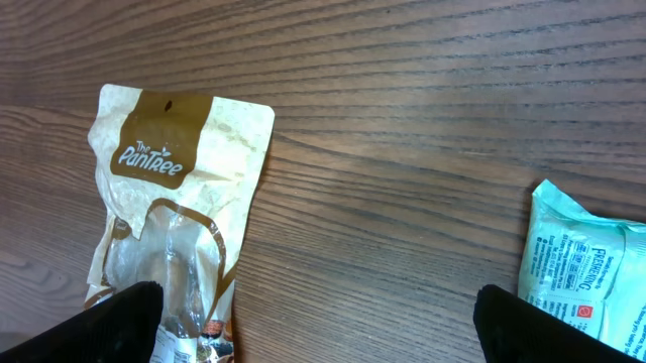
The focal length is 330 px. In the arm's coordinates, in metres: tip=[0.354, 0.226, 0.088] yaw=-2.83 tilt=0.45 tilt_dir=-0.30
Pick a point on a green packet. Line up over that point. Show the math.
Green packet: pixel (581, 277)
Going straight down, the gripper lands at: (385, 215)
Gap right in the picture: about 0.085 m
Gap up in the picture: about -0.011 m
Picture right, in the arm's axes = (cos(yaw), sin(yaw)) = (cos(-2.83), sin(-2.83)) = (-0.952, -0.307)
Picture up, in the arm's axes = (-sin(yaw), cos(yaw)) = (0.307, -0.952)
Move = gap right * picture right + gap up * picture up = 0.085 * (-0.952, -0.307) + (-0.011) * (0.307, -0.952) = (-0.084, -0.016) m
Target = tip + move = (0.354, 0.226) + (-0.084, -0.016) = (0.270, 0.210) m
Length of the move = sqrt((-0.084)^2 + (-0.016)^2) = 0.086 m
Lined up before the move (within 0.02 m)? 0.086 >= 0.02, so no
